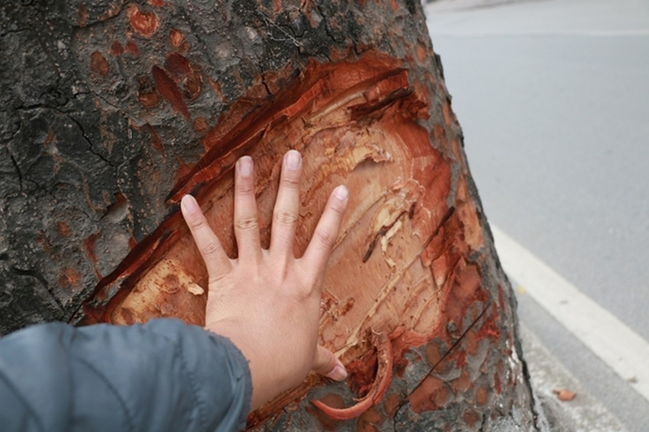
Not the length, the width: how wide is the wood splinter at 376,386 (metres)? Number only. 0.011
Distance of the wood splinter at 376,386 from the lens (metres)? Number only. 0.698
